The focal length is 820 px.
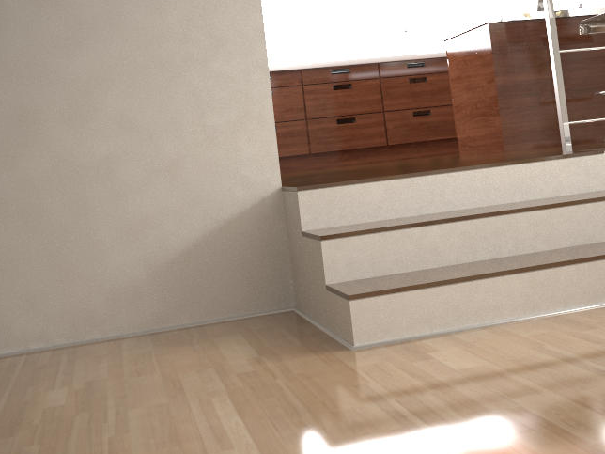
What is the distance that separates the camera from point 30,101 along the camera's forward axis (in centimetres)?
284

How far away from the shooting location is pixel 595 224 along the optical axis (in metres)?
2.81

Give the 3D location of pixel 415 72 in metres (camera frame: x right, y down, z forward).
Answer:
(0.88, -1.19, 6.29)

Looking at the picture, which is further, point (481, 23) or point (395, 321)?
point (481, 23)

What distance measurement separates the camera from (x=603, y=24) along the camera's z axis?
14.8 feet

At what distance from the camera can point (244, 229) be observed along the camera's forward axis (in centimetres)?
304

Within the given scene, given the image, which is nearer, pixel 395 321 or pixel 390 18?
pixel 395 321

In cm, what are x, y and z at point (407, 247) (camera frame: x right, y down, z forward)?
(34, 6, 266)

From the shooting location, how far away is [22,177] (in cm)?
285

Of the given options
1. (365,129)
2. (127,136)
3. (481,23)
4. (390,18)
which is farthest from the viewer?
(390,18)

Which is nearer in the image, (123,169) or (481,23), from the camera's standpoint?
(123,169)

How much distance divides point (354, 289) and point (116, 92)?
115cm

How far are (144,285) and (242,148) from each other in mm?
597

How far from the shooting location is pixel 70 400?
219 cm

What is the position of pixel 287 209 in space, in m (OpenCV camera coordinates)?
(-0.05, -0.07, 3.01)

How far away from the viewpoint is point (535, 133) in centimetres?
470

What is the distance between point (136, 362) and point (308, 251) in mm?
646

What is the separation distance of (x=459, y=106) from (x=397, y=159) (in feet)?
4.03

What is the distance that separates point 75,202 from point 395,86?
381 cm

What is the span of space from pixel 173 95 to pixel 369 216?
0.83 metres

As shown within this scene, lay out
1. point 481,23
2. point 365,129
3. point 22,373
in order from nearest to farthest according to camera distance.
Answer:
1. point 22,373
2. point 481,23
3. point 365,129

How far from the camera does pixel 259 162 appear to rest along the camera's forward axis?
3039mm

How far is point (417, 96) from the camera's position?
6.30 meters
